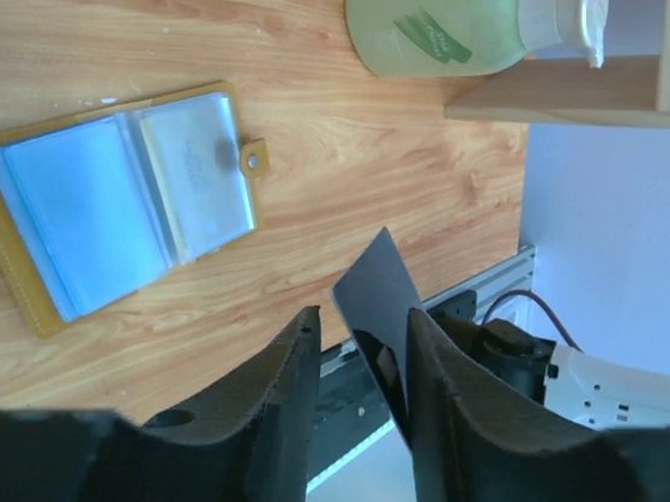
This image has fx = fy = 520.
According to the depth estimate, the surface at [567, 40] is 32 cm from the camera.
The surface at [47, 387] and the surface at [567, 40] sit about 37 cm from each other.
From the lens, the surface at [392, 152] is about 48 cm away.
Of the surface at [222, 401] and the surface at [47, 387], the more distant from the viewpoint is the surface at [47, 387].
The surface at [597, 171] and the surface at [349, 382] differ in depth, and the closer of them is the surface at [349, 382].
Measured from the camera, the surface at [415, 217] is 53 cm away.
